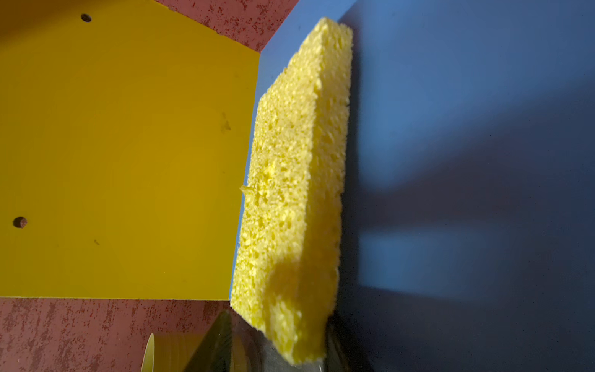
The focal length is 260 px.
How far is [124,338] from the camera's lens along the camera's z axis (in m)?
0.442

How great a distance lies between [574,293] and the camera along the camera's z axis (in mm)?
54

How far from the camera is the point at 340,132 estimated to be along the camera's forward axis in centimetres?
10.5

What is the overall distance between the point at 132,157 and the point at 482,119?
0.184m

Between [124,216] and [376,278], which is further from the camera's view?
[124,216]

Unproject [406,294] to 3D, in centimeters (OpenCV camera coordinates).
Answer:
(3.1, 3.0, 8.0)

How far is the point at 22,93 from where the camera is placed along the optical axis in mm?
134

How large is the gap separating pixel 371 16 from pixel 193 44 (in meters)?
0.148

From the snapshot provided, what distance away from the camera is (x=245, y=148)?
211 mm

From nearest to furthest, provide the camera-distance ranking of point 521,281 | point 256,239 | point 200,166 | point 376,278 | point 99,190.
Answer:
1. point 521,281
2. point 376,278
3. point 256,239
4. point 99,190
5. point 200,166

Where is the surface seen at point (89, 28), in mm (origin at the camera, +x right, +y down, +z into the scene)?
(-140, -99, 157)

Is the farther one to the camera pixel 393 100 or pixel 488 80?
pixel 393 100

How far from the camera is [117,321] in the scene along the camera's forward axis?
0.438 metres

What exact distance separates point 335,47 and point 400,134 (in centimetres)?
4.5

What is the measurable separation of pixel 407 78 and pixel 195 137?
15.1cm

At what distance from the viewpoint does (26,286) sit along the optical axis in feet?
0.415

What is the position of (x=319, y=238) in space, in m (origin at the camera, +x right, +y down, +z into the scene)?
(0.007, 0.017, 0.093)

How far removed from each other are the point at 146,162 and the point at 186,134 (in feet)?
0.113

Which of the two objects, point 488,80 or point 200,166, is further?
point 200,166

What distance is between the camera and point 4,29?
0.132m

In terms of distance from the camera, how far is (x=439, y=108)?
81 millimetres

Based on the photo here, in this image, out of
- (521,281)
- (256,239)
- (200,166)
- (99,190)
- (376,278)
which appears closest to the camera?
(521,281)
